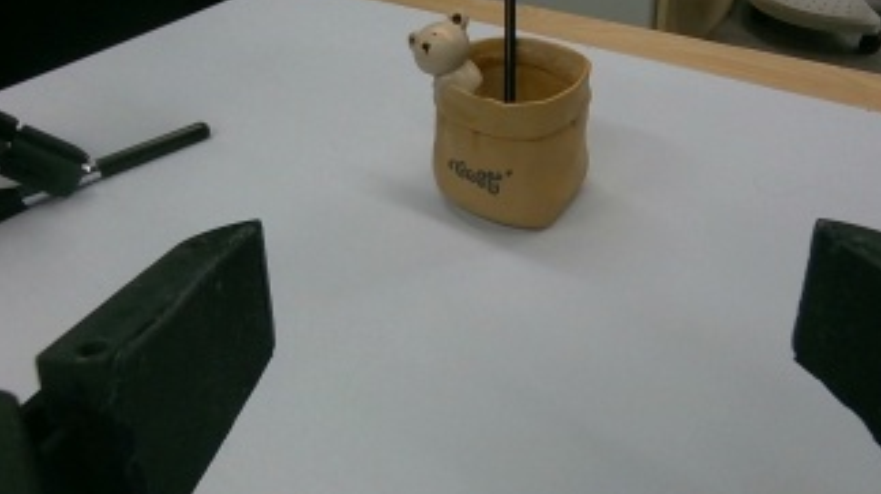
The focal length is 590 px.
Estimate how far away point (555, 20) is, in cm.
56.6
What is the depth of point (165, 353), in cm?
6.5
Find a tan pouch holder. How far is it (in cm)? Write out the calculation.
Position in the image: (511, 148)
Edges: (437, 133), (585, 133)
Apparent size = 585 - 437 = 148 px
Physical size ≈ 7.4 cm
Distance = focal length · physical size / apparent size = 590 · 7.4 / 148 = 29.5 cm
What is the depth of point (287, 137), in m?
0.408
